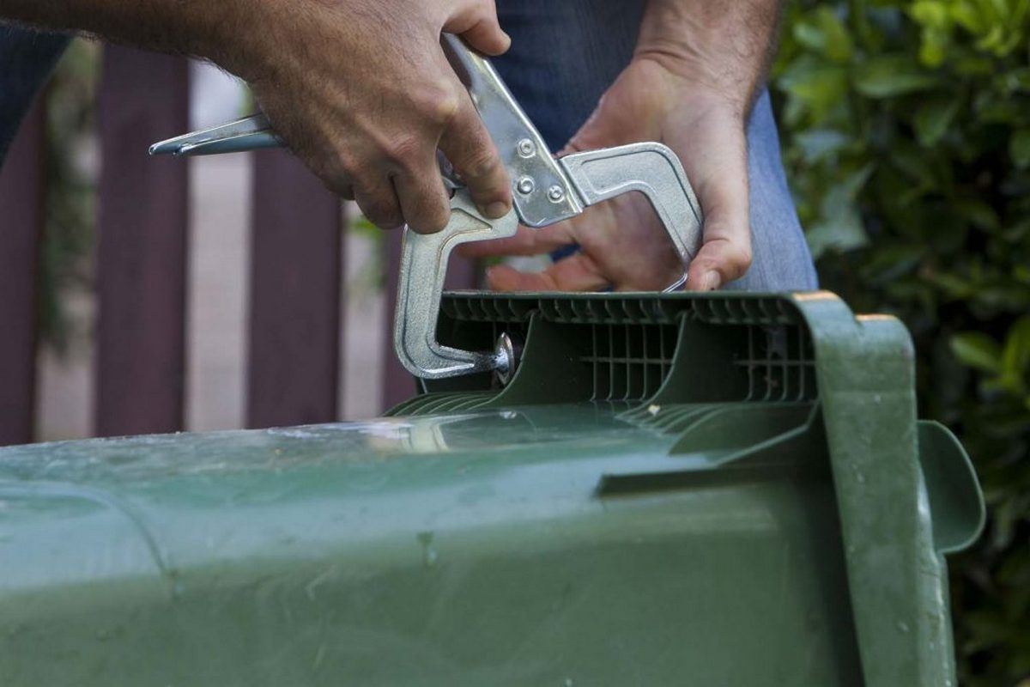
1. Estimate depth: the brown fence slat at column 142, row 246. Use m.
1.743
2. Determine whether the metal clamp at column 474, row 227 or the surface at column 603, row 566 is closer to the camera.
surface at column 603, row 566
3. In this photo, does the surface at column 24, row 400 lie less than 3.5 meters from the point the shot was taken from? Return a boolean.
True
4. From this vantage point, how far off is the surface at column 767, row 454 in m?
0.774
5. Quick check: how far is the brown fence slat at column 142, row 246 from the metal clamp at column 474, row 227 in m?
0.835
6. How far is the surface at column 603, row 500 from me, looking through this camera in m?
0.753
